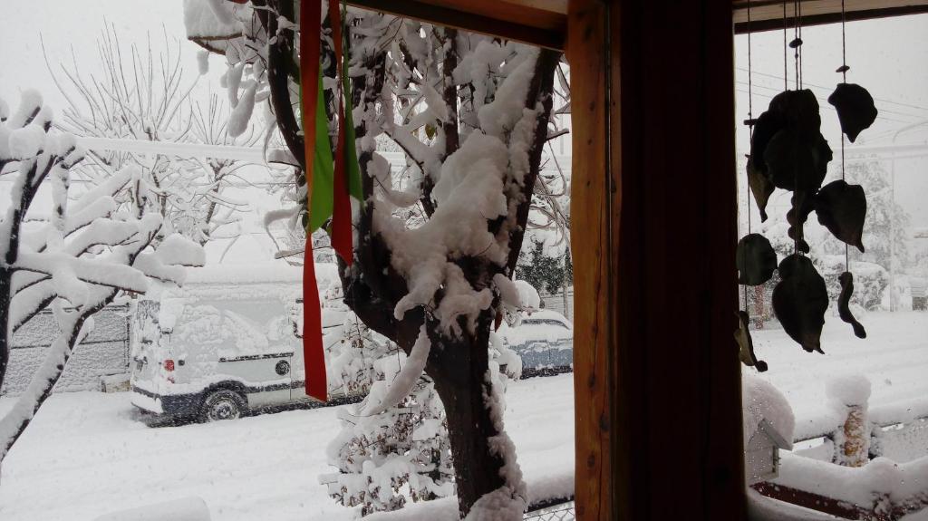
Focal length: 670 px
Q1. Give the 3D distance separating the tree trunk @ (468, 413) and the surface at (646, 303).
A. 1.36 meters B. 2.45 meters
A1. A

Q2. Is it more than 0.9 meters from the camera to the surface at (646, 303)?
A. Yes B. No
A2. A

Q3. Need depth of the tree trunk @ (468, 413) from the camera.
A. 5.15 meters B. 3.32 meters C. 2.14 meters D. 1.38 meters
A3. B

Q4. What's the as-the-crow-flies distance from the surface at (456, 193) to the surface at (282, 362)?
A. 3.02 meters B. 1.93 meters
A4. B

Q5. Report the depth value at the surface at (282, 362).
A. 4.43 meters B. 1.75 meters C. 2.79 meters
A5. A

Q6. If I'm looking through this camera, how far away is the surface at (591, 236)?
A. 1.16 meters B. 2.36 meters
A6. B

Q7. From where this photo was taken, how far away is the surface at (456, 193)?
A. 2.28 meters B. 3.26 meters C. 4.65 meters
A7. B

